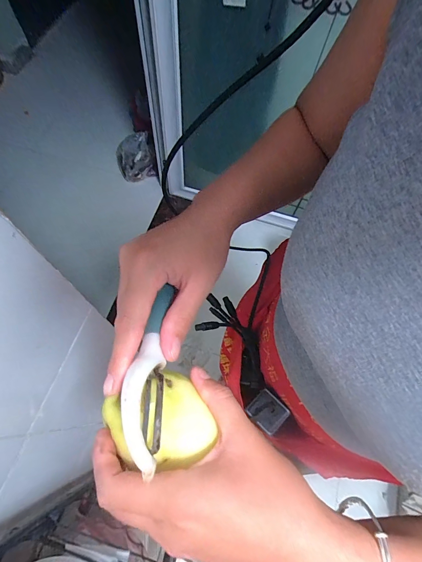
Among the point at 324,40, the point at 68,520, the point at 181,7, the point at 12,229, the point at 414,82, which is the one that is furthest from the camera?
the point at 181,7

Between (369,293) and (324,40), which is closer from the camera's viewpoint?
(369,293)

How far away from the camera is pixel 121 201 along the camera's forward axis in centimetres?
169.3

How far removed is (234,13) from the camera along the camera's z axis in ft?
2.824

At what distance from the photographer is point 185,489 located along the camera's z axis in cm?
16.9

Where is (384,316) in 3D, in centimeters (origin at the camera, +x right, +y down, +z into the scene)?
(10.0, 2.1, 17.4)

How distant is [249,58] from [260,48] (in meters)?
0.071

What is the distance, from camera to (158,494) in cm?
16.6

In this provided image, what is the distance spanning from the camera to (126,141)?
157.4 centimetres

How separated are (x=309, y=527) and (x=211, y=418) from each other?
0.260ft

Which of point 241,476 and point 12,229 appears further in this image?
point 12,229

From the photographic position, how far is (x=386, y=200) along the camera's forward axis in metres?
0.172

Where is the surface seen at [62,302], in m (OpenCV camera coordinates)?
(-0.207, 0.030, 0.420)

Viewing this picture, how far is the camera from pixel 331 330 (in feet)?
0.652

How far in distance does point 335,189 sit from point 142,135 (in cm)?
156.1

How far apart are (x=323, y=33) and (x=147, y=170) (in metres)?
1.047

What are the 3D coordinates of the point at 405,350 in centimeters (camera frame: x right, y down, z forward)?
(10.7, 3.8, 16.6)

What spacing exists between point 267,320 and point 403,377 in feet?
0.881

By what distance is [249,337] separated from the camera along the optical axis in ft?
1.485

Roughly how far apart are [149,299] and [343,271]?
0.422 ft

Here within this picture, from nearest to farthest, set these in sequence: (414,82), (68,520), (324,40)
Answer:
(414,82), (68,520), (324,40)

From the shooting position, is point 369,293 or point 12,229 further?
point 12,229

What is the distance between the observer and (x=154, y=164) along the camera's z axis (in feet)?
5.391
